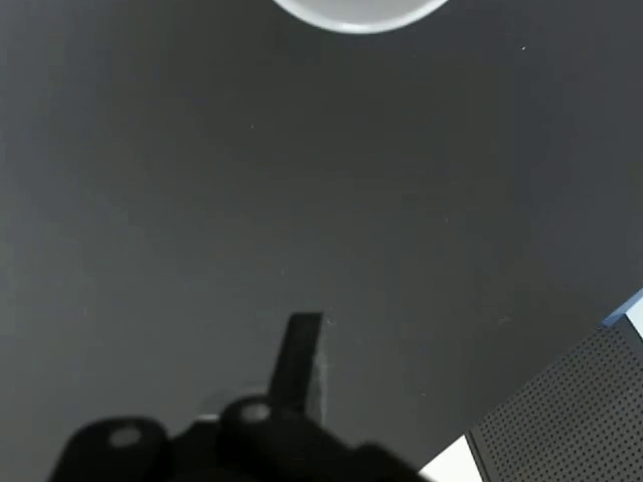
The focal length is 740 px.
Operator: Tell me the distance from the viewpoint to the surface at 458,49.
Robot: 406 mm
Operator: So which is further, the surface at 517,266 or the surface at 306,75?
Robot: the surface at 517,266
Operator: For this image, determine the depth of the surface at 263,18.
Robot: 377 mm
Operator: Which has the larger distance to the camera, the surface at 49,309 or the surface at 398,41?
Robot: the surface at 49,309
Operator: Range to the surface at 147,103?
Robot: 397 mm
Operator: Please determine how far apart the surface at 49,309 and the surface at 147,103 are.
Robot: 159 mm
